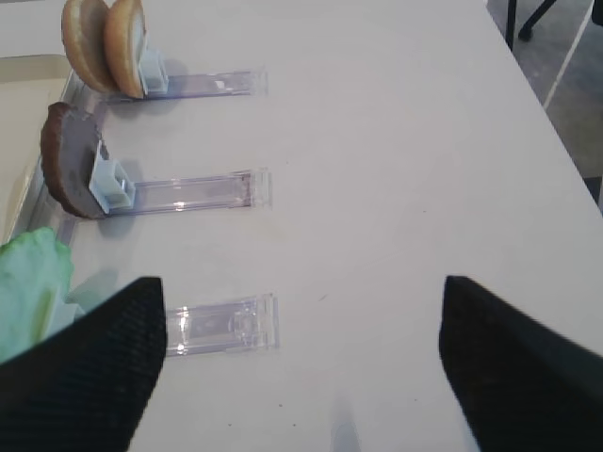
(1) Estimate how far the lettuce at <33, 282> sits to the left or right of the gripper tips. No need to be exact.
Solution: left: 16 cm
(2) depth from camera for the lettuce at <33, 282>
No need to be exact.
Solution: 28 cm
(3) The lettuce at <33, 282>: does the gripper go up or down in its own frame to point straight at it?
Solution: down
